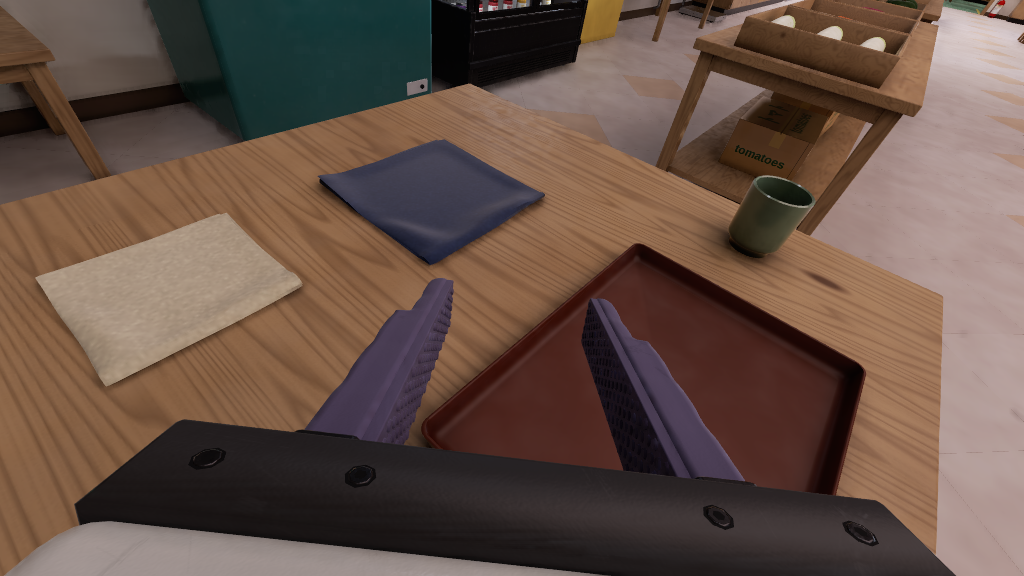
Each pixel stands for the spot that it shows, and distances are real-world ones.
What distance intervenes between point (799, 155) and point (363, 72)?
201.9 cm

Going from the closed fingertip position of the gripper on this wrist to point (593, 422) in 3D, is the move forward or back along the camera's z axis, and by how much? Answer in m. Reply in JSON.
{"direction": "forward", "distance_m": 0.117}

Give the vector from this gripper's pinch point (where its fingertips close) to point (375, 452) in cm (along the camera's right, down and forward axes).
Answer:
(-2.7, 1.7, -13.5)

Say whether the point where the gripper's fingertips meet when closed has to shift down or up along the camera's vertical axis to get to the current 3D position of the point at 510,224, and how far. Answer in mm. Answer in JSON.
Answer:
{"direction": "up", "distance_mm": 87}

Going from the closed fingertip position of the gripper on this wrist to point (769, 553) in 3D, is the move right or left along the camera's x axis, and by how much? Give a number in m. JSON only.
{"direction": "right", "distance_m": 0.036}

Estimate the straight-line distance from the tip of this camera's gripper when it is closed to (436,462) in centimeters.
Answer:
13.8

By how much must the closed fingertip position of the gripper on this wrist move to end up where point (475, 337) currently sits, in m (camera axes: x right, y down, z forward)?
(-0.036, 0.032, 0.166)

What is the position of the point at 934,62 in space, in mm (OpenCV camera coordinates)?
(5605, -2991, 5599)

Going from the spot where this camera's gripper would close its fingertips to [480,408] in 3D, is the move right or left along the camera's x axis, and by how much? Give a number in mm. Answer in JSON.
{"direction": "left", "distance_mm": 27}

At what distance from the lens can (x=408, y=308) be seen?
0.388 m

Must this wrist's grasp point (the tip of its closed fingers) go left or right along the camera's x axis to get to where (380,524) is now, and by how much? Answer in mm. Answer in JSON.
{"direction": "left", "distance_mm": 22}

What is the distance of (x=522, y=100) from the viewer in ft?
9.011

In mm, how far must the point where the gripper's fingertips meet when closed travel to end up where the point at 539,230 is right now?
307

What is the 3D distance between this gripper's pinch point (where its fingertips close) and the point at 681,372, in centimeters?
22.8

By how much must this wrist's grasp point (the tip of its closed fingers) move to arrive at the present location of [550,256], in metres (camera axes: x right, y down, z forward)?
(0.039, -0.047, 0.262)

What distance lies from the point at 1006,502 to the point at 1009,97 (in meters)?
6.086

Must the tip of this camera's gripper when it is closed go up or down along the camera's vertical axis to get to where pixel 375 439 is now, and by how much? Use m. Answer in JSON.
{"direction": "down", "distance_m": 0.021}

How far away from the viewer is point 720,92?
3.424 meters

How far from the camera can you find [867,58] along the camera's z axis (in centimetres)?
127.5

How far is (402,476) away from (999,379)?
2.206 m
